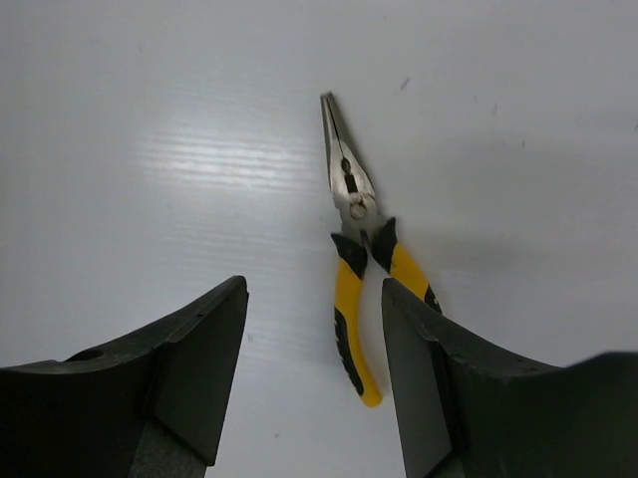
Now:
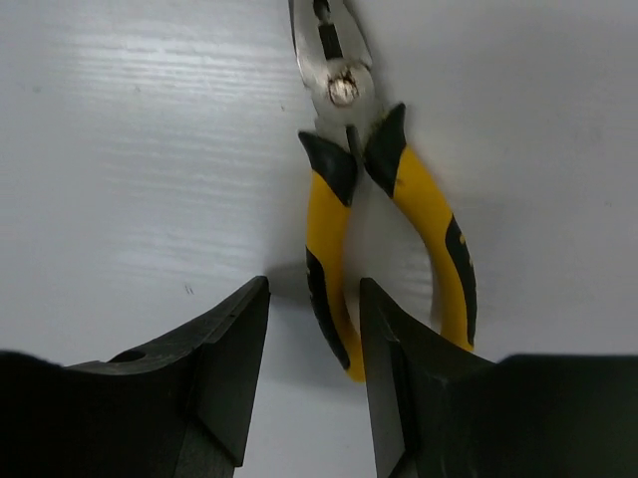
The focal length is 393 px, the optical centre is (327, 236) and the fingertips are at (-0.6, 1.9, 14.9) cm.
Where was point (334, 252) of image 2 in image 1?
[352, 309]
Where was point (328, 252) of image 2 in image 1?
[348, 308]
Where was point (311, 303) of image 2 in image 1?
[337, 346]
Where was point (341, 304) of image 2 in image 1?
[357, 344]
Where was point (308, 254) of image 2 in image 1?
[335, 311]
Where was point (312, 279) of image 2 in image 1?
[338, 328]
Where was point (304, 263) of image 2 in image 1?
[332, 319]
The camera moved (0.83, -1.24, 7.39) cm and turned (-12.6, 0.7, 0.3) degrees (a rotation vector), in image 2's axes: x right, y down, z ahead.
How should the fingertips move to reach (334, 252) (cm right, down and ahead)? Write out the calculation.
Same point in image 1: (352, 309)
Lens distortion: small
With the camera's turn undone = (352, 309) rotated by (12.6, -0.7, -0.3) degrees = (347, 222)
Disparity in y = 222 - 252 = -30 px
Pixels from centre = 222 - 236 = -14 px
Depth = (focal length · move down - pixels from centre · move ahead) / disparity = (393 · (-1.24) - (-14) · 7.39) / (-30) = (-487.32 - (-103.46)) / (-30) = -383.86 / (-30) = 12.8 cm
Right of the camera = (x - centre x) · depth / focal length = (334 - 327) · 12.8 / 393 = 0.2 cm
Down from the camera = (y - centre y) · depth / focal length = (252 - 236) · 12.8 / 393 = 0.5 cm
From the fingertips = (right, down, depth) - fingertips = (0.2, 0.5, 12.8) - (-0.6, 1.9, 14.9) = (0.8, -1.4, -2.1) cm
Between the fingers? no
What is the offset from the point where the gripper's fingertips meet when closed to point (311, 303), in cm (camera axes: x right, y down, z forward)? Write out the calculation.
Same point in image 1: (337, 346)
Lens distortion: small
With the camera's turn undone = (337, 346) rotated by (12.6, -0.7, -0.3) degrees = (332, 257)
Disparity in y = 257 - 303 = -46 px
Pixels from centre = 257 - 236 = 21 px
Depth = (focal length · move down - pixels from centre · move ahead) / disparity = (393 · (-1.24) - 21 · 7.39) / (-46) = (-487.32 - 155.19) / (-46) = -642.51 / (-46) = 14.0 cm
Right of the camera = (x - centre x) · depth / focal length = (311 - 327) · 14.0 / 393 = -0.6 cm
Down from the camera = (y - centre y) · depth / focal length = (303 - 236) · 14.0 / 393 = 2.4 cm
From the fingertips = (right, down, depth) - fingertips = (-0.6, 2.4, 14.0) - (-0.6, 1.9, 14.9) = (0.0, 0.5, -0.9) cm
Between the fingers? yes
